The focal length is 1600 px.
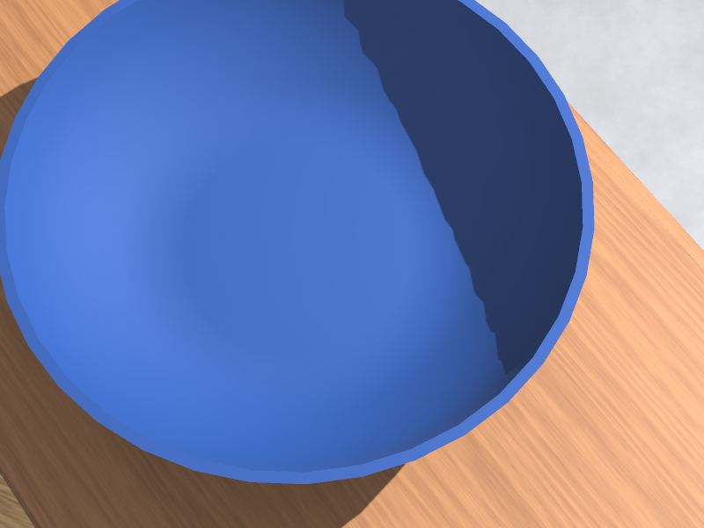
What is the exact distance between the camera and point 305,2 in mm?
455

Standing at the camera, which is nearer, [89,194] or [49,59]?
[89,194]

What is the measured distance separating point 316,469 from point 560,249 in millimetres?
89

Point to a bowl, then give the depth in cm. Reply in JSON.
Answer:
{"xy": [294, 228], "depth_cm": 44.7}

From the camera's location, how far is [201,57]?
456 mm

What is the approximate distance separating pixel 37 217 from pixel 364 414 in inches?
3.98

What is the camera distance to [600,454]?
424mm

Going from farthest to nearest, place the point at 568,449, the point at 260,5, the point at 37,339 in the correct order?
the point at 260,5, the point at 568,449, the point at 37,339

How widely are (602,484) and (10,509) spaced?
676mm

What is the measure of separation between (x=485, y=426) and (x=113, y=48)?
14.5cm

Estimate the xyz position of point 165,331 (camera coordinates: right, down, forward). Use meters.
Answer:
(-0.050, 0.018, 0.433)

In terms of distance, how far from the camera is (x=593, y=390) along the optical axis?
0.431 meters

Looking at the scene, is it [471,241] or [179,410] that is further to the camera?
[471,241]

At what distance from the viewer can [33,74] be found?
0.472 meters

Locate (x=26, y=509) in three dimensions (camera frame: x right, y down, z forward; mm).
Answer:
(-191, 144, 945)

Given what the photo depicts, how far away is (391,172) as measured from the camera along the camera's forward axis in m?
0.454

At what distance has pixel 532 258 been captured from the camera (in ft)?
1.400

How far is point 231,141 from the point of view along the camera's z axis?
45.8 cm
